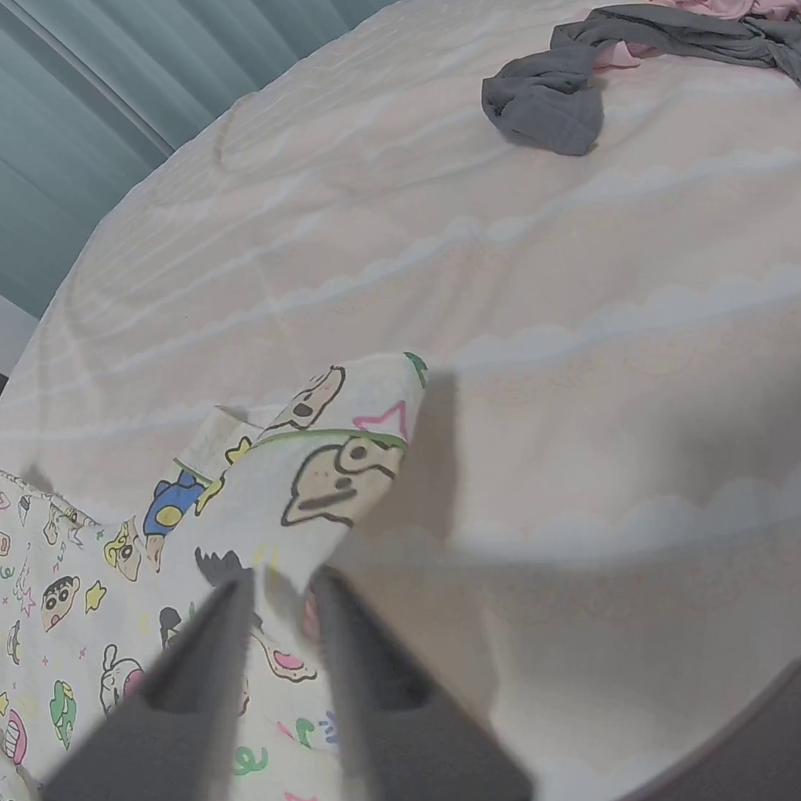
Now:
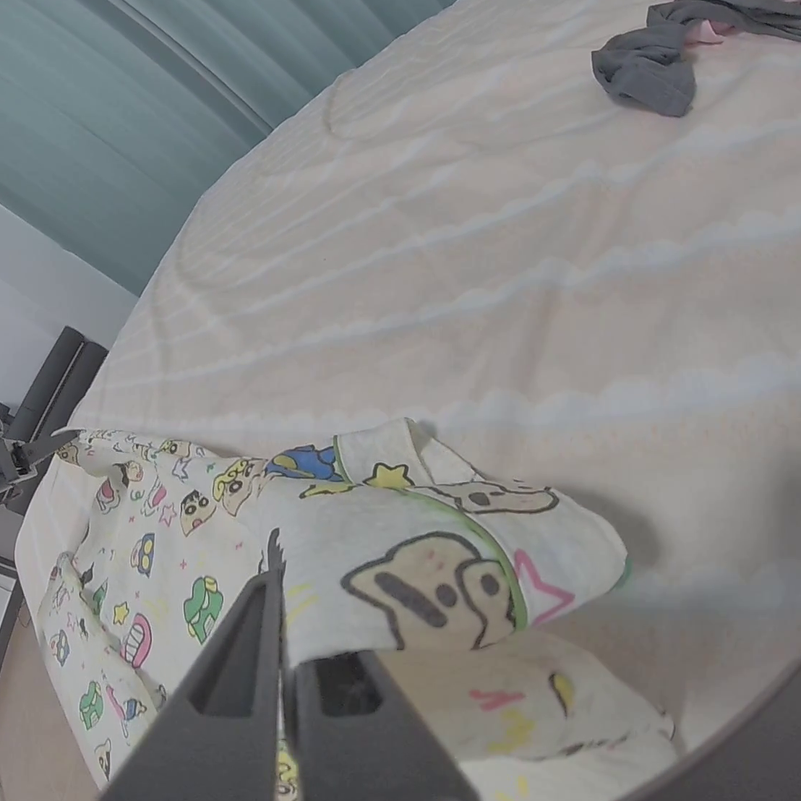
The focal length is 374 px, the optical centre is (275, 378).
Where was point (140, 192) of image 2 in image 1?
[41, 214]
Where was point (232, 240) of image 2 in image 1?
[115, 278]
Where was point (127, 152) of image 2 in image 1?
[27, 173]
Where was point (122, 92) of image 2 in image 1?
[23, 110]
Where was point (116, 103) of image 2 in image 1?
[16, 120]
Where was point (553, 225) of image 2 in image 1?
[415, 298]
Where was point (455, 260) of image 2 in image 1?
[305, 336]
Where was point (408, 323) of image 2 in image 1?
[249, 414]
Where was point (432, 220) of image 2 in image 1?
[290, 280]
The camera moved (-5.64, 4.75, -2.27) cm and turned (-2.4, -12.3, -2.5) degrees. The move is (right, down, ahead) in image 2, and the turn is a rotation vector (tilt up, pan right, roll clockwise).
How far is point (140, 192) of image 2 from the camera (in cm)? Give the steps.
Same point in image 1: (41, 214)
Lens distortion: too large to triangulate
Estimated depth ≈ 173.5 cm
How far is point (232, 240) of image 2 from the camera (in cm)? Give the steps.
Same point in image 1: (115, 278)
Lens distortion: too large to triangulate
Estimated depth ≈ 68.2 cm
